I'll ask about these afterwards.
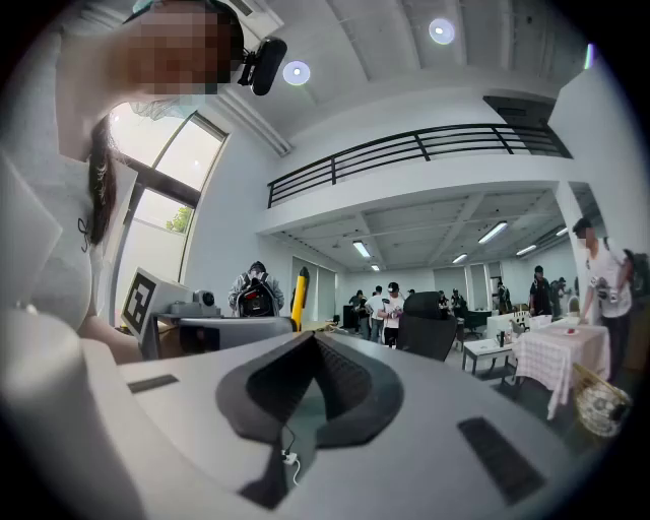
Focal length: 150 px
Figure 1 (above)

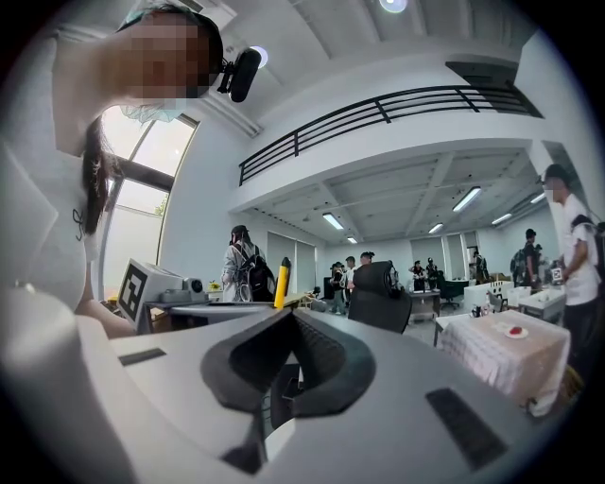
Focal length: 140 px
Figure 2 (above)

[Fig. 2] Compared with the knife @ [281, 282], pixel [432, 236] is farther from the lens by 4.0 metres.
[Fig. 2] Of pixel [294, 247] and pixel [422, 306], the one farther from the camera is pixel [294, 247].
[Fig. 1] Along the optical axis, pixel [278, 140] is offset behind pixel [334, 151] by 0.5 metres.
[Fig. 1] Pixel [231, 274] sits 2.4 metres from the camera.
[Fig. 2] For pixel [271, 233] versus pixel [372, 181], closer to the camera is pixel [372, 181].
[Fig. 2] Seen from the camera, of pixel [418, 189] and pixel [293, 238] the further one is pixel [293, 238].
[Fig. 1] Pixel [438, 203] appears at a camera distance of 2.1 metres.
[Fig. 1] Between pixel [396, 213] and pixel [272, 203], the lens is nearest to pixel [396, 213].
